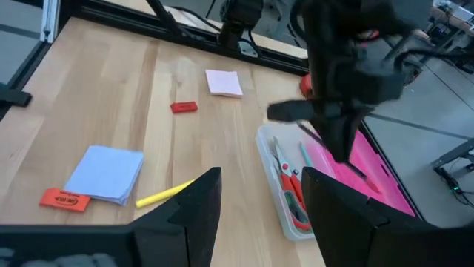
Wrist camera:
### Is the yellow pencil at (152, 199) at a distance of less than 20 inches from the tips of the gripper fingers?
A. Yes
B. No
A

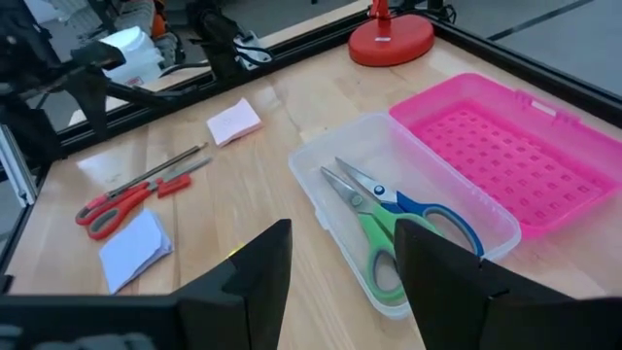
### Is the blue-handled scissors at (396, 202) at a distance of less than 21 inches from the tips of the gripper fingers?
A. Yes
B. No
A

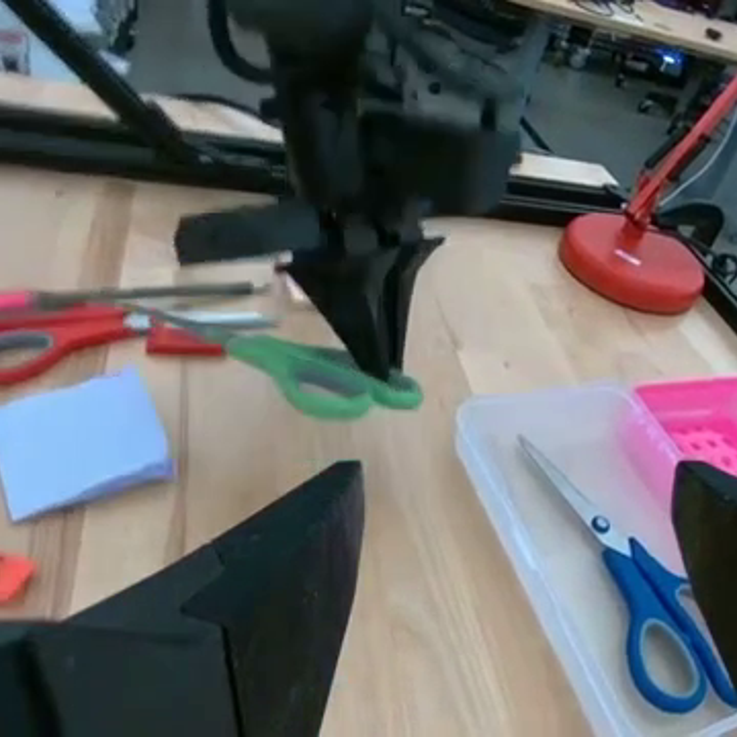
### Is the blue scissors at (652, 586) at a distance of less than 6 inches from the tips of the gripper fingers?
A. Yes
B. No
B

